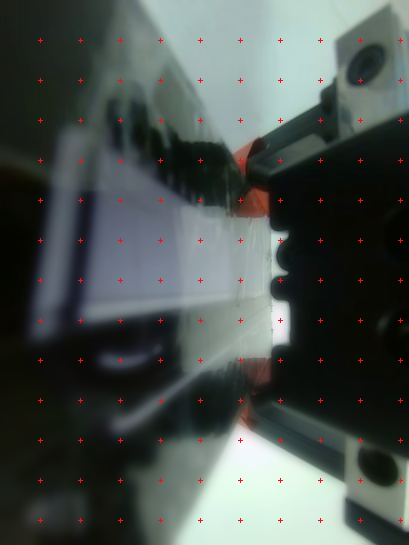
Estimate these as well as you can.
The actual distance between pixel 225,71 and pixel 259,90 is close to 2.1 cm.
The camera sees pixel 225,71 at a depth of 13.5 cm.
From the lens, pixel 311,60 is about 14.5 cm away.
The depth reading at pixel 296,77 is 14.4 cm.
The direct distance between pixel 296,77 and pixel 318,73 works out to 1.4 cm.
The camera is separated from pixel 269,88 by 14.2 cm.
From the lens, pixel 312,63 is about 14.5 cm away.
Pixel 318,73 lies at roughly 14.7 cm from the camera.
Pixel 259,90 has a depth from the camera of 14.1 cm.
